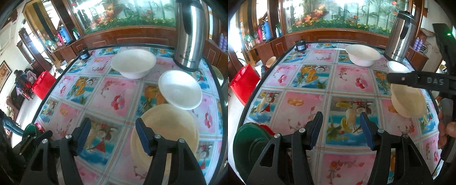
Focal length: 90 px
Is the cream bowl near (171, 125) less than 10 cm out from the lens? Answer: No.
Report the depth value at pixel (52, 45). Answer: 128.1 cm.
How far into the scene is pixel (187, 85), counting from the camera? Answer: 18.6 cm.
